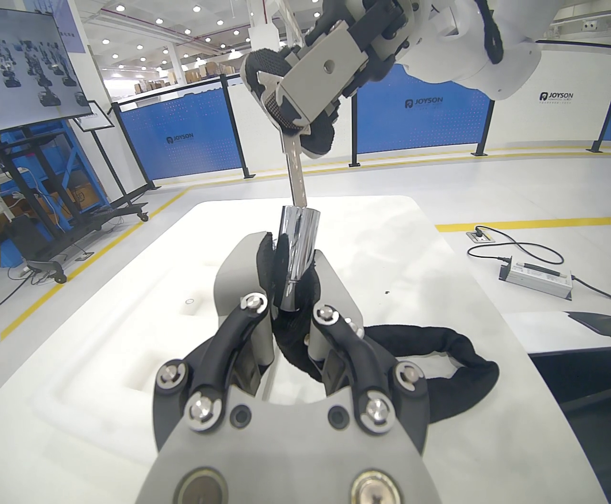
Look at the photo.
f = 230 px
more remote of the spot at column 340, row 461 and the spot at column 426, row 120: The spot at column 426, row 120.
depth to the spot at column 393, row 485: 4.5 centimetres.
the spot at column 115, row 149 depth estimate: 282.9 centimetres.
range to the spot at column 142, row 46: 371.1 centimetres.
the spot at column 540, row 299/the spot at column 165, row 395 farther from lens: The spot at column 540, row 299.
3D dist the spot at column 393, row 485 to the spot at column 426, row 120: 324.9 centimetres.
